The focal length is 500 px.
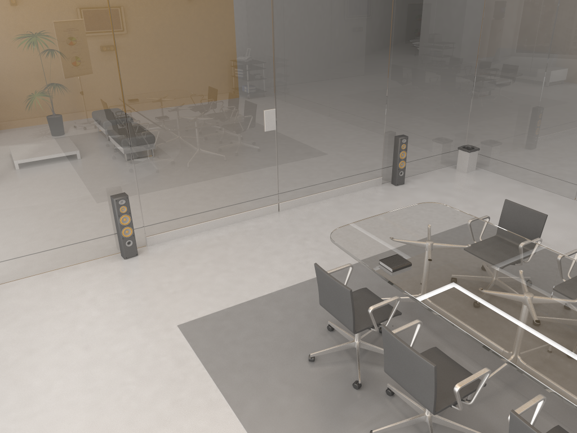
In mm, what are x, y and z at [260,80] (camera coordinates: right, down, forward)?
(-313, -1529, 5615)

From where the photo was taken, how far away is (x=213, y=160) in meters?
5.67

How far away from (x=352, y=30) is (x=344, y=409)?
442cm

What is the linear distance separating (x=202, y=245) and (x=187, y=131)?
1.26 meters

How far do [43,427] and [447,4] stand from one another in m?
6.55

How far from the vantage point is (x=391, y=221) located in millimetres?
4414

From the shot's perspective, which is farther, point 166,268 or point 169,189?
point 169,189

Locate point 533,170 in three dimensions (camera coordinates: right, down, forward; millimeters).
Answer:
(3420, -640, 6964)

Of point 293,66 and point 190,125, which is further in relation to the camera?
point 293,66

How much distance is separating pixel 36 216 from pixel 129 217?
0.86 metres

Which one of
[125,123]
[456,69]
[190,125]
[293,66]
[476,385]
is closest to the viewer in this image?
[476,385]

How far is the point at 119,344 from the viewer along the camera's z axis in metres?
4.08

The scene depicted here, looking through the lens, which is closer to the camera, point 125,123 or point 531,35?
point 125,123

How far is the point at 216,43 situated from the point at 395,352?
3.71 metres

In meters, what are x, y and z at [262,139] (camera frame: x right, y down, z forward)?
(-0.31, -0.91, 5.90)

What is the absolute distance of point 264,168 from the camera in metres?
6.06

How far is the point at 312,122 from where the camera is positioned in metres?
6.18

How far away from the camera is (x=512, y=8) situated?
6677 mm

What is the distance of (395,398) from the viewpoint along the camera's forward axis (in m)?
3.49

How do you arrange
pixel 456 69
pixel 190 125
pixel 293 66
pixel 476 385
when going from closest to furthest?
pixel 476 385 < pixel 190 125 < pixel 293 66 < pixel 456 69

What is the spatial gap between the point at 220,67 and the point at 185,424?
357 centimetres

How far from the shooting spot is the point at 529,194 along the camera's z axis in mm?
6747

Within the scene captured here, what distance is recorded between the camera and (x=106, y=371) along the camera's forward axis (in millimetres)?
3799
